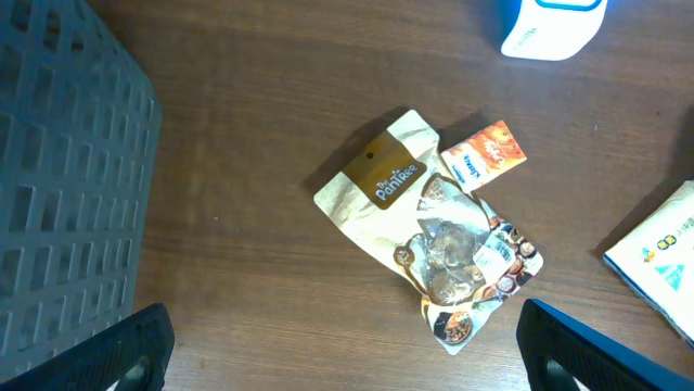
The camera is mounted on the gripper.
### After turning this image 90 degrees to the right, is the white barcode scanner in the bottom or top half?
bottom

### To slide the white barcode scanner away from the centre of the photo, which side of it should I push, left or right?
left

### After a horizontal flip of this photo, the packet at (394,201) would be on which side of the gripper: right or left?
left

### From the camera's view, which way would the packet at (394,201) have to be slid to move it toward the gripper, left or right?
left

